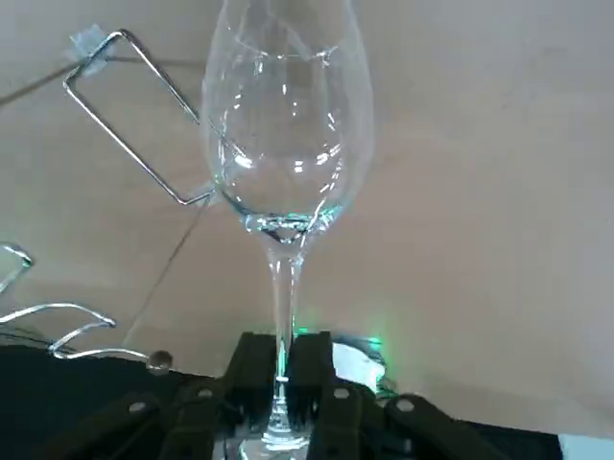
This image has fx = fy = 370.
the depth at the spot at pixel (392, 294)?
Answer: About 22.6 in
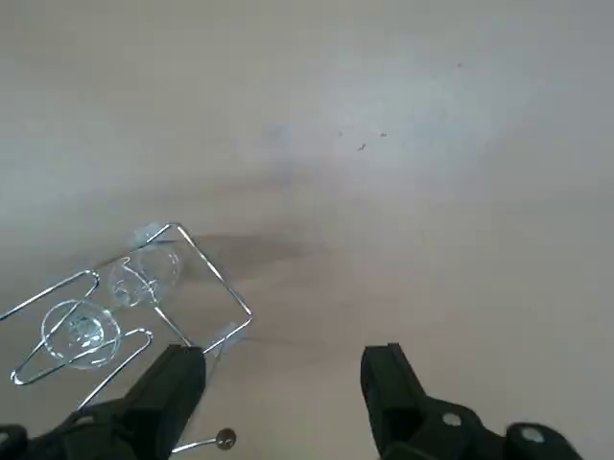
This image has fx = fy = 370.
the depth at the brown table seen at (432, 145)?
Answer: About 21.2 in
